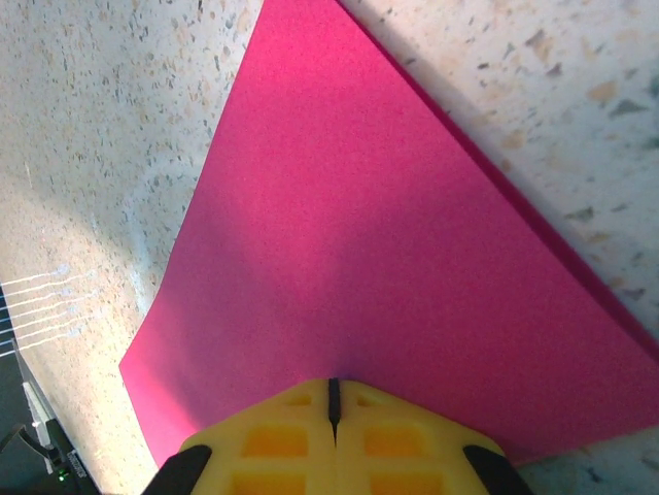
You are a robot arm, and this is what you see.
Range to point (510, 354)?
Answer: 6.2 cm
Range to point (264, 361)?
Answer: 11.5 cm
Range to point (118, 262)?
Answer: 18.3 cm
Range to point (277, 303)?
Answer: 10.4 cm
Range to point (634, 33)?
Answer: 4.4 cm
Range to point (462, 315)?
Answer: 6.7 cm
